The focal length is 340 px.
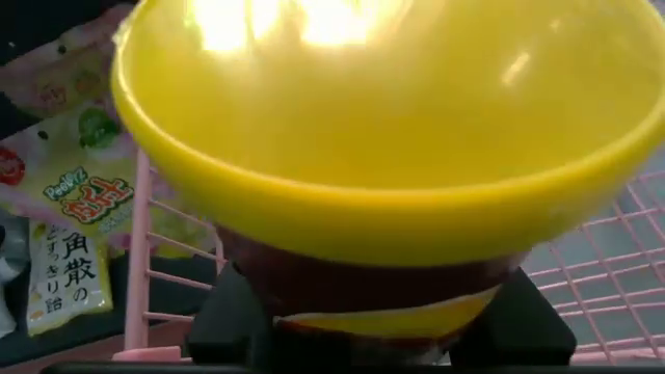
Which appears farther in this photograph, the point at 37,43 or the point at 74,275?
the point at 74,275

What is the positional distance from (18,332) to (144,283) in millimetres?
459

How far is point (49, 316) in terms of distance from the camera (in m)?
0.43

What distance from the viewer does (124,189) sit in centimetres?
30.8

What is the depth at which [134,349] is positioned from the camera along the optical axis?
0.15 metres

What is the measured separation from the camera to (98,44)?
320 mm

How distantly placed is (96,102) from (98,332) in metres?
0.30

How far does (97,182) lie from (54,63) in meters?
0.13

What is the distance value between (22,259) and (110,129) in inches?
14.95

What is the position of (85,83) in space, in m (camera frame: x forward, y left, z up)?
(0.340, 0.243, 0.105)

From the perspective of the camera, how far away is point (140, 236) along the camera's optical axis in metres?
0.18

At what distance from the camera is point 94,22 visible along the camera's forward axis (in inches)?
12.34

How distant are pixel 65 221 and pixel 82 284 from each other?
5.67 inches

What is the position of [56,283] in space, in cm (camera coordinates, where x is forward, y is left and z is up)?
(43.9, 35.0, -12.2)

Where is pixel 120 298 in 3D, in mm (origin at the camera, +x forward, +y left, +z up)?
(427, 262, -138)

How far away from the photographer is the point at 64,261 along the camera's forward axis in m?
0.45

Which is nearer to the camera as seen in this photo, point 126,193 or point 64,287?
point 126,193

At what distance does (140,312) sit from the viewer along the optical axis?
0.16m

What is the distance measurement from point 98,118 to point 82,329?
29.8cm

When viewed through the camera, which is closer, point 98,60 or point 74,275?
point 98,60

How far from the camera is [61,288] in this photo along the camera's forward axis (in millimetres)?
435
